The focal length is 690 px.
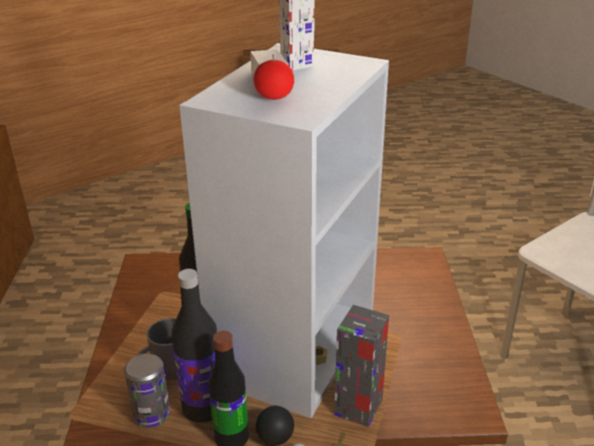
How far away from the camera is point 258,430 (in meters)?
1.180

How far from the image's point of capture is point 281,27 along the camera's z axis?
3.730 feet

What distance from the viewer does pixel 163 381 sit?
3.967ft

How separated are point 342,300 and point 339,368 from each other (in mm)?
314

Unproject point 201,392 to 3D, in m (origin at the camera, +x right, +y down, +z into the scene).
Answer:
(-0.166, 0.293, 1.209)

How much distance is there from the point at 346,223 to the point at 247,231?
1.117 feet

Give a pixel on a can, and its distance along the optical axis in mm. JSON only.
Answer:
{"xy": [147, 390], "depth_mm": 1188}

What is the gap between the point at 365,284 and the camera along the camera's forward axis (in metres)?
1.442

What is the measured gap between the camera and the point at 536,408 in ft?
7.490

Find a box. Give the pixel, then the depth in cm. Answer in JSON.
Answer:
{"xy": [361, 365], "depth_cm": 116.3}

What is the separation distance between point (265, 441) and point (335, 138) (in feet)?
1.821

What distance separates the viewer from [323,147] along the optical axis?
4.333 feet

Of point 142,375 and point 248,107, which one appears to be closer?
point 248,107

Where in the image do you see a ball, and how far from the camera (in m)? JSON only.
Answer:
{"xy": [275, 425], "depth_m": 1.166}

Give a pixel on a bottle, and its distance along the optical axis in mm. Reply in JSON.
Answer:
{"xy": [194, 349], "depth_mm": 1156}

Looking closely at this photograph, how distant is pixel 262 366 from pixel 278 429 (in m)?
0.121

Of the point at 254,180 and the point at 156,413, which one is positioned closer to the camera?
the point at 254,180

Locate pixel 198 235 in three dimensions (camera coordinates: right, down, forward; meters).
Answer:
(-0.162, 0.021, 1.148)

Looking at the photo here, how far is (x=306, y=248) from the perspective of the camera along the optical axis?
1058 millimetres

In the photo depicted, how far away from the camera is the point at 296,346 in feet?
3.859

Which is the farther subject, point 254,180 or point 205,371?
point 205,371
